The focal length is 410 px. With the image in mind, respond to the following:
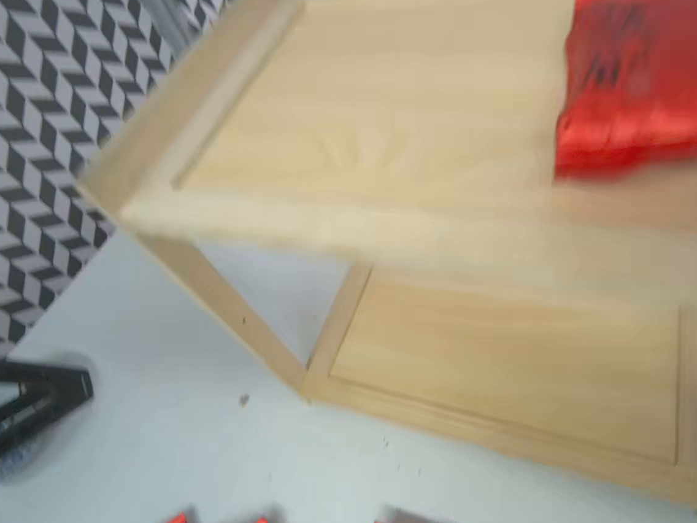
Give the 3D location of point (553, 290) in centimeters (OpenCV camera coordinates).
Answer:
(6.0, 0.8, 11.5)

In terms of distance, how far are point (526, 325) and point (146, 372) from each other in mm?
362

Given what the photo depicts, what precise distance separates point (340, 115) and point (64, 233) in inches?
20.95

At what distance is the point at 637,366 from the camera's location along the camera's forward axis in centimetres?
27.1

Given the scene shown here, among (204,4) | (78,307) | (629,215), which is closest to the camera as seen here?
(629,215)

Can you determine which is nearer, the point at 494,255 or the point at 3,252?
the point at 494,255

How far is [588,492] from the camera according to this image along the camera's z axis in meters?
0.250

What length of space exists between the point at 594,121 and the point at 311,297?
318mm

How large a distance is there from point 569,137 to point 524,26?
100 mm

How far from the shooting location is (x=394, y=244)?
0.139m

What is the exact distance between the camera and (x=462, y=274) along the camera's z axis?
12.6cm

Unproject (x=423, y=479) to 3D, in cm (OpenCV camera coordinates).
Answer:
(5.6, 15.1, 28.5)

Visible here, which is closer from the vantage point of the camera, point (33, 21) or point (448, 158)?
point (448, 158)

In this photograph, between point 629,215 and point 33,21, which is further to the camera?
point 33,21

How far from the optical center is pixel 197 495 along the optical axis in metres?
0.328

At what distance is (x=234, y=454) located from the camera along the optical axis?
0.338 m

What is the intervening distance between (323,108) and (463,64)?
6.6 centimetres

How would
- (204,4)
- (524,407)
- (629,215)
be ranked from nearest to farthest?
(629,215)
(524,407)
(204,4)

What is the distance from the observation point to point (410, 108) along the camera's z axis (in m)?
0.184

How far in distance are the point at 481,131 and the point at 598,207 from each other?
5.6 cm

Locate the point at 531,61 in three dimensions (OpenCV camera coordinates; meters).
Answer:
(0.078, -0.077, 0.178)

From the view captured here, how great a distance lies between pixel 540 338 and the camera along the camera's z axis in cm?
30.4

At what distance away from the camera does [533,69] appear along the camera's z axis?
6.86 inches
